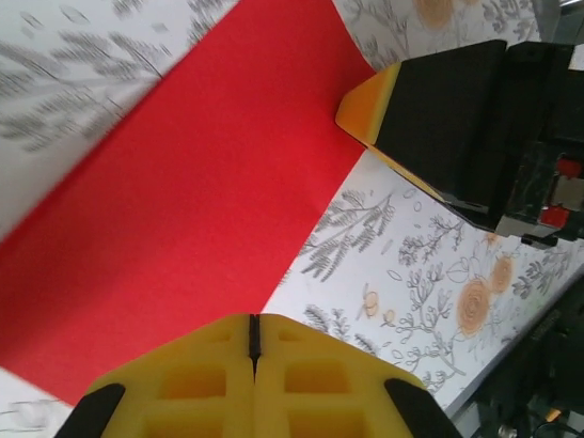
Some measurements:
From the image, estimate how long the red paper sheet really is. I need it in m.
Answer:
It's 0.194 m long.
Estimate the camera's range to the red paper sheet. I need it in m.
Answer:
Roughly 0.157 m from the viewpoint.
